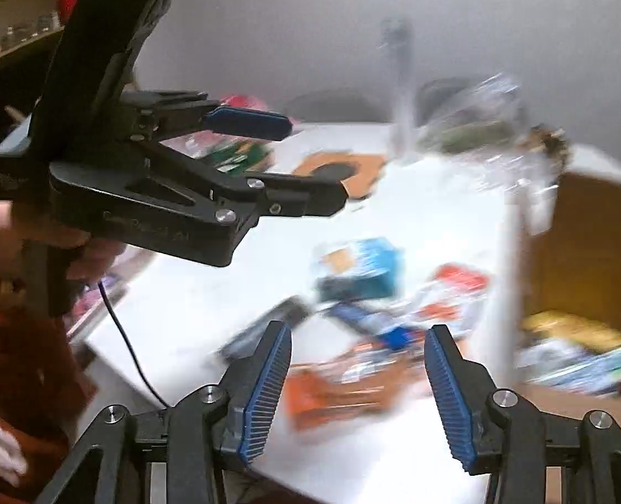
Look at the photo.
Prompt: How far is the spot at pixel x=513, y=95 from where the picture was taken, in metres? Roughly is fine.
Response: 0.49 metres

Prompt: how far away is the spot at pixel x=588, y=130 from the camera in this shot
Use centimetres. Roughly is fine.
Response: 87 centimetres

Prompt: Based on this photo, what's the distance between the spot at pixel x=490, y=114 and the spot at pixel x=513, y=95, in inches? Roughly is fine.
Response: 3 inches

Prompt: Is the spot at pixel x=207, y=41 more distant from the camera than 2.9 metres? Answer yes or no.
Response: no

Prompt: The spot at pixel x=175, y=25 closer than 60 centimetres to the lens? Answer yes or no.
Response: no

